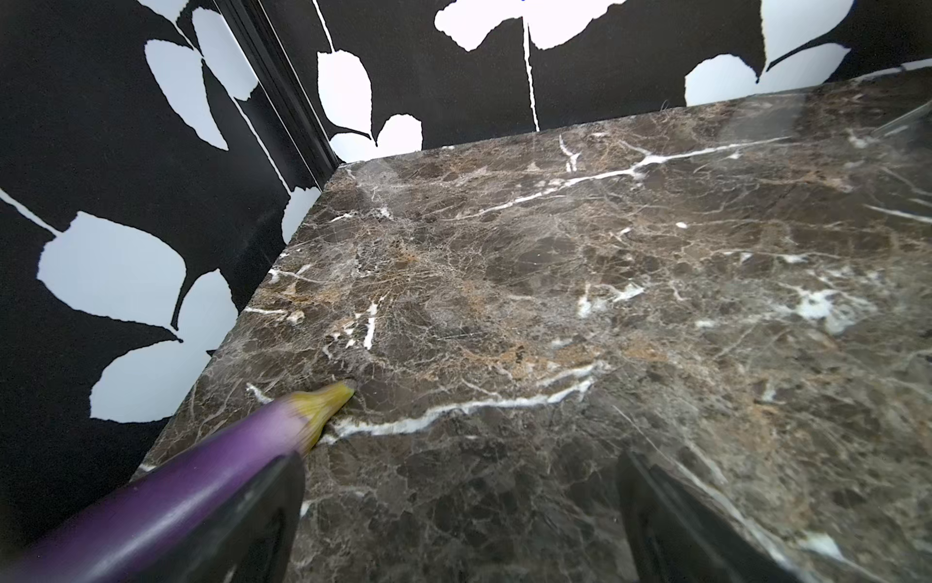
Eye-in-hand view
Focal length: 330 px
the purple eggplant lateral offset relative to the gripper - Left: 14.9cm
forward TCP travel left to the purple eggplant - 2.0cm
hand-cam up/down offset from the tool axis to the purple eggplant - Down: 7.0cm
